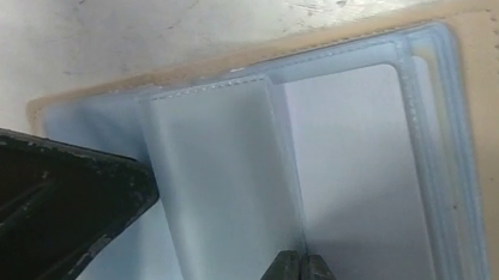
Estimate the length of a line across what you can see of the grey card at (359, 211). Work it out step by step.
Real size ≈ 3.4 cm
Opposite edges: (304, 221), (421, 202)
Size in pixels = √((421 - 304)² + (221 - 202)²) = 119 px
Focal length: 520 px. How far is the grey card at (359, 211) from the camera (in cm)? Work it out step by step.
Distance = focal length × real size / size in pixels = 520 × 3.4 / 119 = 14.9 cm
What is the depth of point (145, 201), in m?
0.16
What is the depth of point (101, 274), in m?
0.19
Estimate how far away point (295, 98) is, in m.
0.14
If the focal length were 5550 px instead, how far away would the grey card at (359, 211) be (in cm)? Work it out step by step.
Distance = focal length × real size / size in pixels = 5550 × 3.4 / 119 = 158.6 cm
